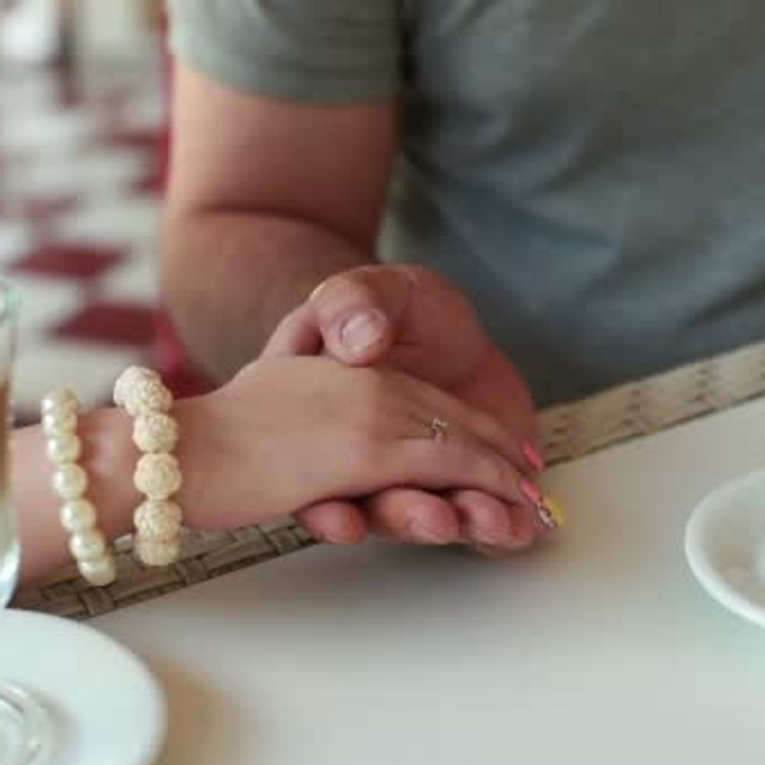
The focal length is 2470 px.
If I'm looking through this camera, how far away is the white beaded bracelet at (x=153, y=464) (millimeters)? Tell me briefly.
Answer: Roughly 772 millimetres from the viewpoint.
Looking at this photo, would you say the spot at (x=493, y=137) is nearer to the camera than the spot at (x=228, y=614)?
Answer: no
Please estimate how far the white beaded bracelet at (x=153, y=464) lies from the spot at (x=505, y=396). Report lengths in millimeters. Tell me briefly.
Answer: Around 163 millimetres, point to point.
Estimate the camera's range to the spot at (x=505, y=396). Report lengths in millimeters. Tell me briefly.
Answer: 886 millimetres, roughly.
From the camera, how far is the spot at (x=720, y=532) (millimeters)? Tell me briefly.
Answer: Roughly 807 millimetres.
